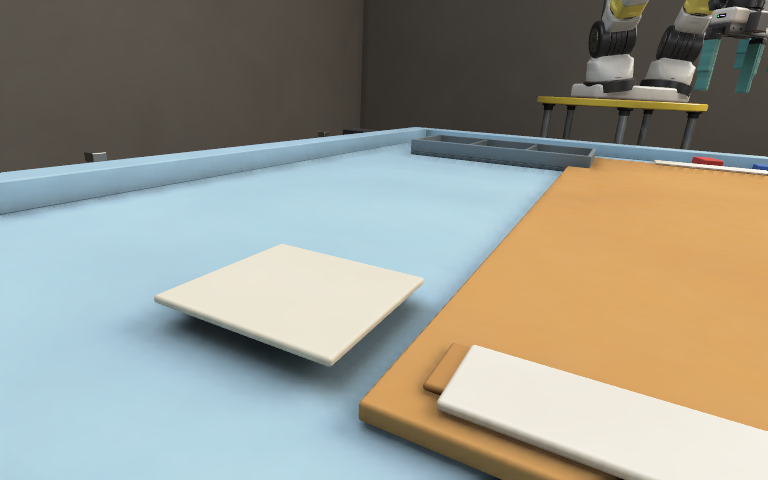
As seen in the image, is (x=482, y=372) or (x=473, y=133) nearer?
(x=482, y=372)

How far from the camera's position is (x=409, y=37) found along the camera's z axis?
3.044 m

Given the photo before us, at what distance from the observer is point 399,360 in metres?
0.209

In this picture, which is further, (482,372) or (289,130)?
(289,130)

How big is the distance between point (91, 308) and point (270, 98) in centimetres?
241.8

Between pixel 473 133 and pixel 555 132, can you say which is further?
pixel 555 132

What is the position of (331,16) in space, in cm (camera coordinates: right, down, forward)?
(-33.9, -144.5, 283.5)

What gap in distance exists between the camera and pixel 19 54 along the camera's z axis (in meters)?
1.431

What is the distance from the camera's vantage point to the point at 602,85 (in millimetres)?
1492

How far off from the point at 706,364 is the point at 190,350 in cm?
26.2

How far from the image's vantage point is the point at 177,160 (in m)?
0.599

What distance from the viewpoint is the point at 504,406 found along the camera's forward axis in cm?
17.3

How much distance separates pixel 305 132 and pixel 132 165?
7.752 feet

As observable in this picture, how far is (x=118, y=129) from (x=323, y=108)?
4.672 feet

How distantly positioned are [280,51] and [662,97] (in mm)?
1914

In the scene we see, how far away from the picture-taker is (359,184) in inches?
25.96

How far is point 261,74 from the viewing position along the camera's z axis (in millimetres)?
2390

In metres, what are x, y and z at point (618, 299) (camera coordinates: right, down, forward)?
(0.153, 0.039, 0.286)

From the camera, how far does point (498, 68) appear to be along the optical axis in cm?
283.1

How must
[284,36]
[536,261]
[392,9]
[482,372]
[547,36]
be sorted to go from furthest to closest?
1. [392,9]
2. [547,36]
3. [284,36]
4. [536,261]
5. [482,372]

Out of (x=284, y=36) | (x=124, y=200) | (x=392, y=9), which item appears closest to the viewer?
(x=124, y=200)

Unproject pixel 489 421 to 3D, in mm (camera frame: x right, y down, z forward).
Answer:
(40, 68, 165)

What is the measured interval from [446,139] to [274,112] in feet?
5.486
